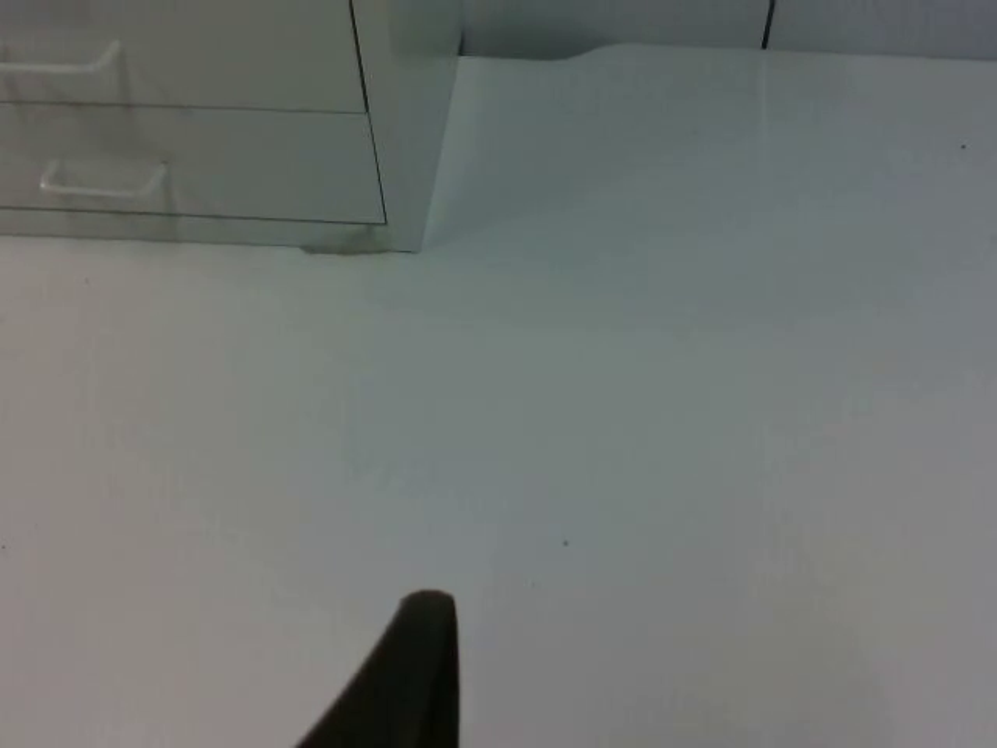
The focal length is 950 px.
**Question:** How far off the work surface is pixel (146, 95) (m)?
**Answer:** 0.106

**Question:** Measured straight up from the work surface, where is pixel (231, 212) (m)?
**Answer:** 0.029

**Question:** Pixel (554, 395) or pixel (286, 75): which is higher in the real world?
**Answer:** pixel (286, 75)

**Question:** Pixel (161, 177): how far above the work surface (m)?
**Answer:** 0.055

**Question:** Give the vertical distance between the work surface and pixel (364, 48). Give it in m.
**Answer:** 0.135

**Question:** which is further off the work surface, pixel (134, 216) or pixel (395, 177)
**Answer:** pixel (395, 177)

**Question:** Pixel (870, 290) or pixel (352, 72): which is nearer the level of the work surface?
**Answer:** pixel (870, 290)

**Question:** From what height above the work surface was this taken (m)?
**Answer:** 0.383

